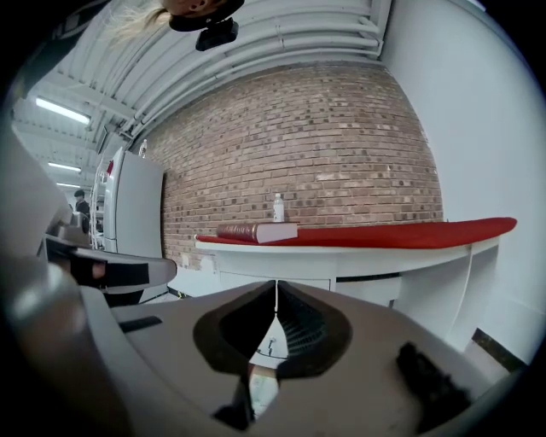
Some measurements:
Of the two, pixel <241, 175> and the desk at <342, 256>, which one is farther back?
pixel <241, 175>

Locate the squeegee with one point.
not visible

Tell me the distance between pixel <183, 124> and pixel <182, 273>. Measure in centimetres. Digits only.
181.7

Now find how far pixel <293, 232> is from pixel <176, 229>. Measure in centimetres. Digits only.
137.2

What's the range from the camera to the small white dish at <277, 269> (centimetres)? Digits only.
small white dish not found

